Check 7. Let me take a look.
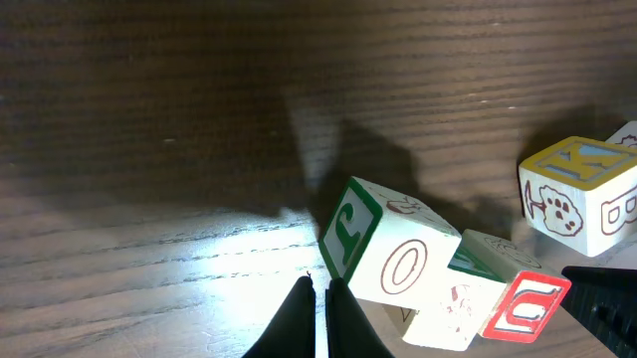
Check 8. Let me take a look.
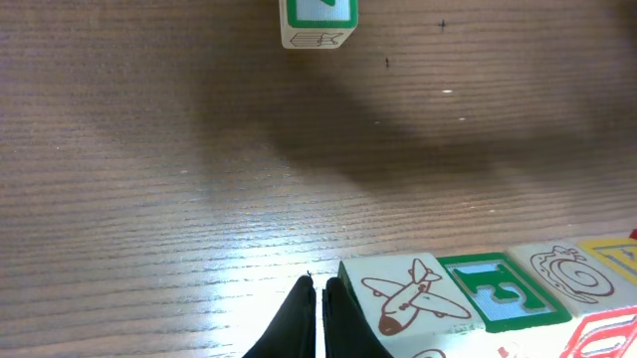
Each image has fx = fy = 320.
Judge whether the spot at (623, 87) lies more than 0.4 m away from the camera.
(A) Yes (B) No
B

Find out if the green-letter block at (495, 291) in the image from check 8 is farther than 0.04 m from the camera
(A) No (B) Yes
B

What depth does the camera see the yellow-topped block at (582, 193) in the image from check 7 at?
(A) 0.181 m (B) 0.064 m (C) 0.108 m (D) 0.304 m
C

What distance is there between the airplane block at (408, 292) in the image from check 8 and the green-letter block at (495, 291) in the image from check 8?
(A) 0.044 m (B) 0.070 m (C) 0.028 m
C

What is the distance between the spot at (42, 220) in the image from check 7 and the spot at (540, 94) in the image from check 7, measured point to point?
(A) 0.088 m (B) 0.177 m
B

